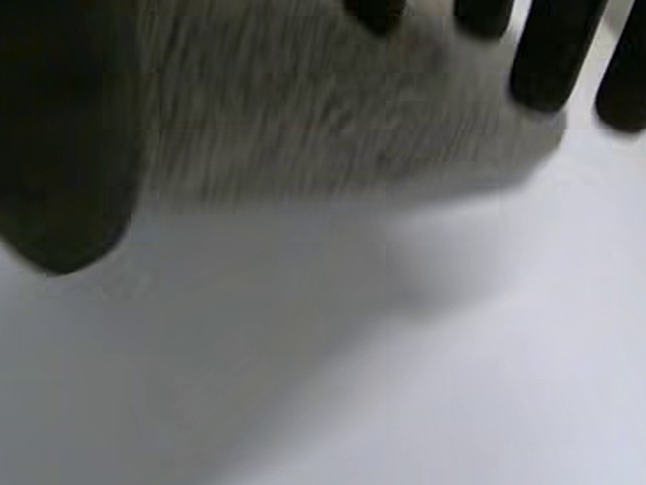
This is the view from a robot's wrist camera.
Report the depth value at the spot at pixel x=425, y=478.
17 centimeters
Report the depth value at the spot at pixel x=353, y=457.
16 centimeters
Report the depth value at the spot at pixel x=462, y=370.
20 centimeters
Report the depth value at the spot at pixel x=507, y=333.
22 centimeters
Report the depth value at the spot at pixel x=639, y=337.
28 centimeters
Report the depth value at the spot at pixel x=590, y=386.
24 centimeters
